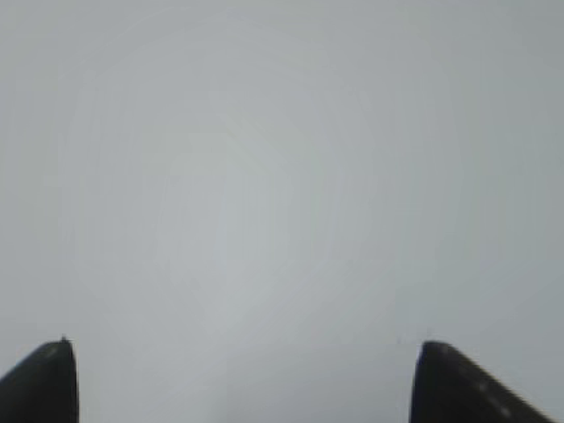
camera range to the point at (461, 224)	35 centimetres
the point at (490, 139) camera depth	36 centimetres
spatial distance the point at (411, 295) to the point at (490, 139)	10 centimetres
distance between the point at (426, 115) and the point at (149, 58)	16 centimetres
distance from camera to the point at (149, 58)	37 centimetres
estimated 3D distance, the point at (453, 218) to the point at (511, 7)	13 centimetres
